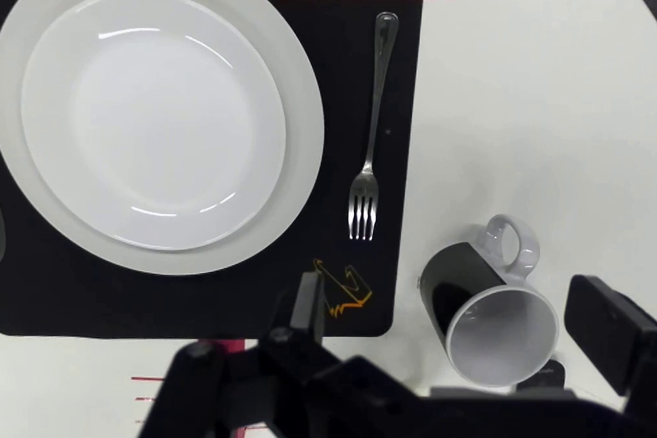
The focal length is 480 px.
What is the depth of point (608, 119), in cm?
43.1
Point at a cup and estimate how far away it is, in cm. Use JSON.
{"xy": [491, 314], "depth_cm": 37.4}
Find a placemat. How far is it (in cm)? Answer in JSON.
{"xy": [56, 292], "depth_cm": 42.5}
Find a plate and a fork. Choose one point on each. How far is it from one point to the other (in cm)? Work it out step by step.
Plate: at (151, 111), depth ≈ 37.3 cm
Fork: at (364, 194), depth ≈ 42.6 cm
Gap in the image plane ≈ 17.7 cm
Depth gap = 42.6 - 37.3 = 5.3 cm
Total distance = √(gap in the image plane² + depth gap²) = √(17.7² + 5.3²) = 18.5 cm
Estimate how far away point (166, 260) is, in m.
0.40
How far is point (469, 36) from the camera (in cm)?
39.4
